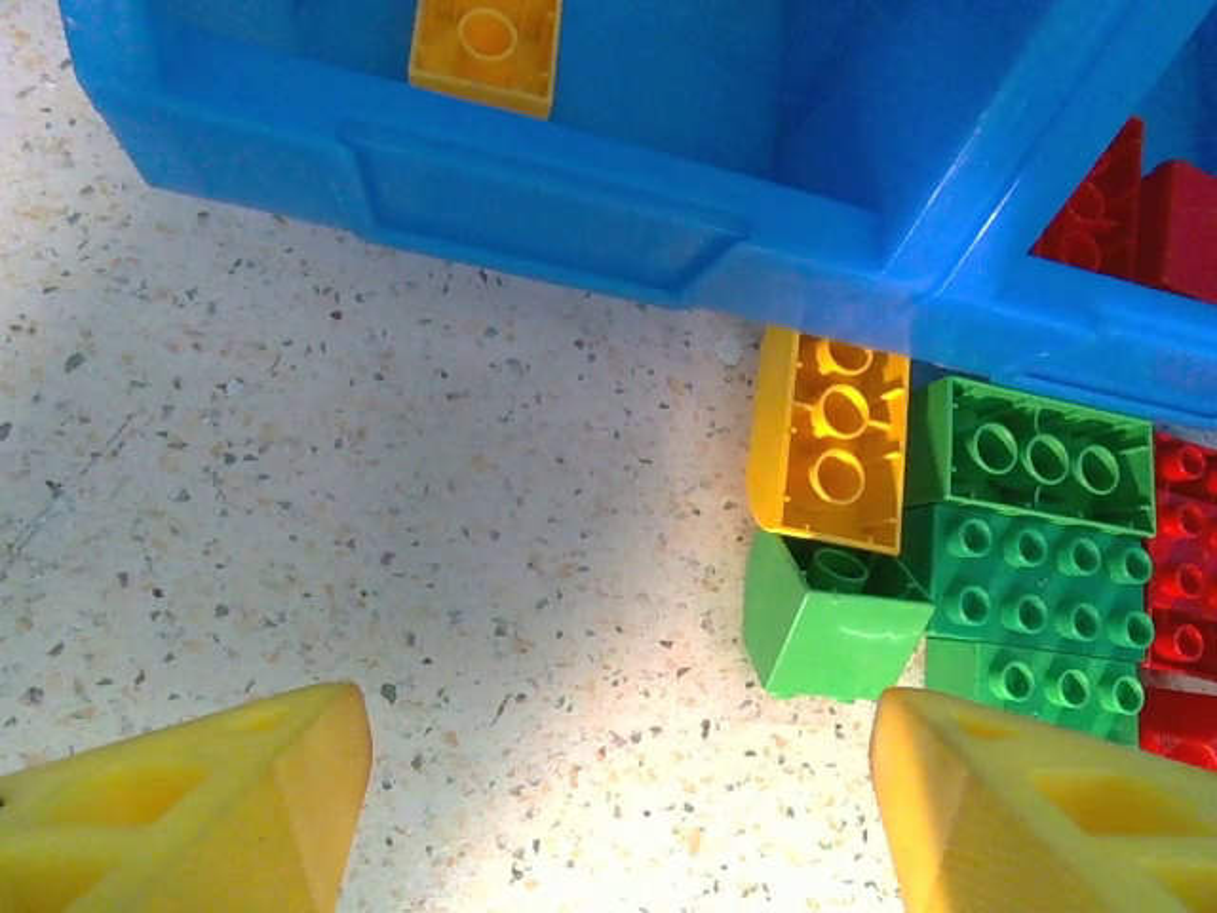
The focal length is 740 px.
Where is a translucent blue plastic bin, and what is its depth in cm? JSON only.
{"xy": [843, 170], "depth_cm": 16.4}
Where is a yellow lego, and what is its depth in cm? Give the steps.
Position in the image: (830, 413)
Opposite edges: (753, 433), (904, 447)
Size in pixels = sqrt((904 - 753)^2 + (447 - 433)^2) = 152 px
Physical size ≈ 3.6 cm
Depth = focal length * physical size / size in pixels = 740 * 3.6 / 152 = 17.5 cm
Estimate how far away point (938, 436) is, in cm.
18.1
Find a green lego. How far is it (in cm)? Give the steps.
Position in the image: (833, 617)
Opposite edges: (744, 608), (916, 643)
Size in pixels = sqrt((916 - 744)^2 + (643 - 608)^2) = 176 px
Physical size ≈ 3.8 cm
Depth = focal length * physical size / size in pixels = 740 * 3.8 / 176 = 16.0 cm
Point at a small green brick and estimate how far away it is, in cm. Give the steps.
Position in the image: (1092, 695)
Opposite edges: (926, 669), (1140, 705)
Size in pixels = sqrt((1140 - 926)^2 + (705 - 669)^2) = 217 px
Physical size ≈ 5.1 cm
Depth = focal length * physical size / size in pixels = 740 * 5.1 / 217 = 17.4 cm
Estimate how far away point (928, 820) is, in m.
0.078
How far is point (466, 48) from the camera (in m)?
0.163
